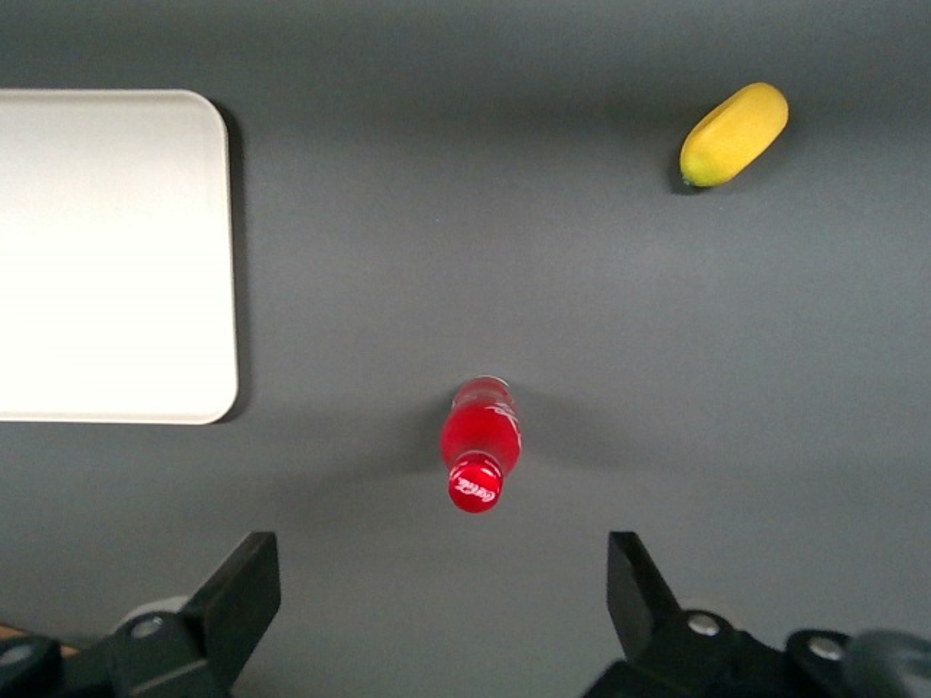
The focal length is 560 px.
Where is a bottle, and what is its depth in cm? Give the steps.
Position in the image: (480, 439)
Opposite edges: (441, 444), (520, 444)
Span in the image = 520 - 441 = 79 px
Real span ≈ 4.9 cm
Distance = focal length × real span / span in the image = 560 × 4.9 / 79 = 34.7 cm
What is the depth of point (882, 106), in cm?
43.0
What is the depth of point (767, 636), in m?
0.484
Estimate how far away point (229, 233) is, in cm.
45.4
